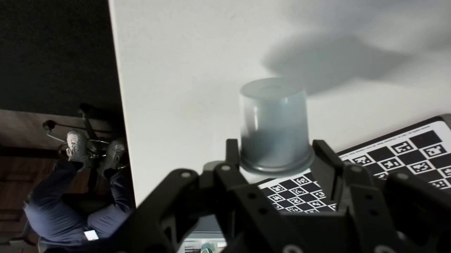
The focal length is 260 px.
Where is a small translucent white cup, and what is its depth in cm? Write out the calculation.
Location: (276, 151)
Edges: (277, 77), (277, 176)
Size in the image = 176 - 77 = 99 px
Actual size ≈ 6.0 cm
Depth = focal length · actual size / size in the image = 260 · 6.0 / 99 = 15.8 cm
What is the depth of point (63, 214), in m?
1.44
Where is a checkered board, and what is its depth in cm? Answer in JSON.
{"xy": [411, 152], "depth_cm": 25.9}
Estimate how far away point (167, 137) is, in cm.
24.5
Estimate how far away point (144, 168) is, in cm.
31.4
